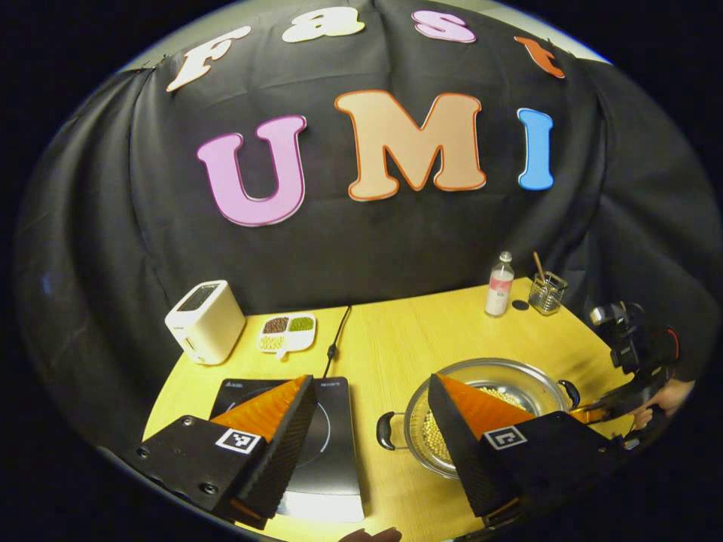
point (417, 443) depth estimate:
22.7 cm.
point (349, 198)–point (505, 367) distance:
50.7 cm.
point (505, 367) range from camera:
32.3 cm.
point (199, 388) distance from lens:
40.6 cm.
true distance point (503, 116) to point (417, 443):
79.0 cm.
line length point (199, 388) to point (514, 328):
77.9 cm.
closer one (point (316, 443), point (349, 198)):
Point (316, 443).
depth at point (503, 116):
41.4 cm.
